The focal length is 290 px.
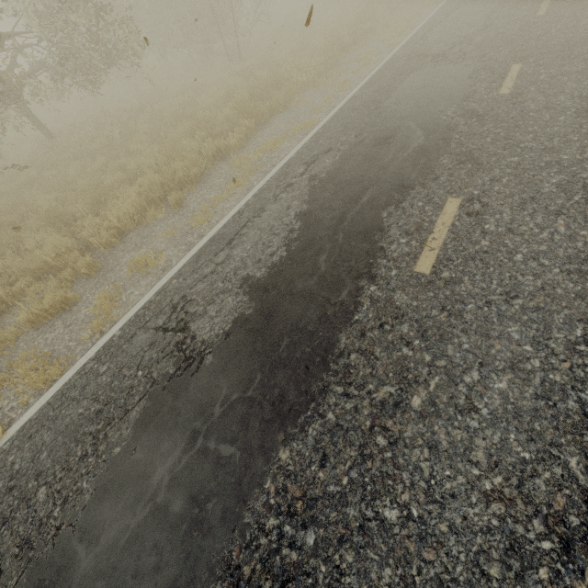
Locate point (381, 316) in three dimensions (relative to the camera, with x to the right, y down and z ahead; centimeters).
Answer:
(97, 25, 324)

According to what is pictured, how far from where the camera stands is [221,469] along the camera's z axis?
2654 millimetres

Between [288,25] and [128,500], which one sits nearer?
[128,500]

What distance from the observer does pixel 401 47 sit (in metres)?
9.47

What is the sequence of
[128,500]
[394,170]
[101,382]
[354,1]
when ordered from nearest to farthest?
1. [128,500]
2. [101,382]
3. [394,170]
4. [354,1]

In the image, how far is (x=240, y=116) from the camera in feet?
27.4

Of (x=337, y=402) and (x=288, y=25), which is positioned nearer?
(x=337, y=402)

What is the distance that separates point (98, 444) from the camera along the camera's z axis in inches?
124

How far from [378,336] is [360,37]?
14319 mm

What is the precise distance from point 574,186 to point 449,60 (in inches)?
235

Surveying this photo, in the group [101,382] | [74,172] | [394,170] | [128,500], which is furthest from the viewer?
[74,172]

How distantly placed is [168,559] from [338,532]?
54.2 inches

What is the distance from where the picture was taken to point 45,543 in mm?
2652

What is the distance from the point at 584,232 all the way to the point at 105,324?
6522 millimetres

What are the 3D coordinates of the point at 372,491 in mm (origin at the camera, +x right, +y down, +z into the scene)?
(611, 1532, 2285)

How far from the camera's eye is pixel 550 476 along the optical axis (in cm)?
210

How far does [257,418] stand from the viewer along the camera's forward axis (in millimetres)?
2869

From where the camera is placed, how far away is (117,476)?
287 cm

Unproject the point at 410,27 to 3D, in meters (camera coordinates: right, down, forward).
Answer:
(4.32, -9.93, 10.94)

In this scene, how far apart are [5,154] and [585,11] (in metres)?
20.6

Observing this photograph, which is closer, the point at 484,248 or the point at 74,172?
the point at 484,248

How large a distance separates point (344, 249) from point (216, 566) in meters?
3.50

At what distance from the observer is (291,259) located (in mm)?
4227
